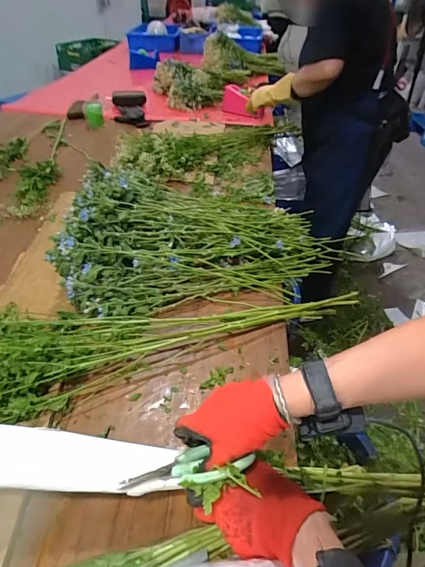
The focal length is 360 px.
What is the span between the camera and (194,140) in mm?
1253

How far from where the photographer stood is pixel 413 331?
0.345 m

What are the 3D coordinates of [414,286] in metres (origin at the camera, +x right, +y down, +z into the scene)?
(1.132, 0.016, 2.028)

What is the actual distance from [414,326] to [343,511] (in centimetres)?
24.9

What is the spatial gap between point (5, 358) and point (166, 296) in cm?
29.9

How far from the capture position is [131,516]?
45.4 cm

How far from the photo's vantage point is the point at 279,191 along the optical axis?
78.70 inches

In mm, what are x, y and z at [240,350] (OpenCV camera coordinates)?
(52, 123, 665)

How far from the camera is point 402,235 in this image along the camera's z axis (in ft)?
7.637

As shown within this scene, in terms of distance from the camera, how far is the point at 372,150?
1483 millimetres

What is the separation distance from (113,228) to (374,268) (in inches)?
69.19

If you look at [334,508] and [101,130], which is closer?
[334,508]

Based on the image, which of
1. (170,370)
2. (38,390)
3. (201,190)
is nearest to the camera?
(38,390)

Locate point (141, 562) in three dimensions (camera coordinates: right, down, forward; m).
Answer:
(-0.076, 0.300, 0.389)

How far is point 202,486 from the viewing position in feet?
1.207

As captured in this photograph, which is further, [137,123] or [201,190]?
[137,123]

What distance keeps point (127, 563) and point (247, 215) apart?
735 mm

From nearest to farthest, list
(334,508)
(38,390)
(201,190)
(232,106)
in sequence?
1. (334,508)
2. (38,390)
3. (201,190)
4. (232,106)

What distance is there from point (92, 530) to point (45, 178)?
3.384 feet

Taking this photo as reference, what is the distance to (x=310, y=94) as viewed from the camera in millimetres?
1269

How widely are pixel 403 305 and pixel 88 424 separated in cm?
176.9

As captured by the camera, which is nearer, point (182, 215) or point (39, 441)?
point (39, 441)

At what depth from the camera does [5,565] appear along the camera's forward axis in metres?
0.419
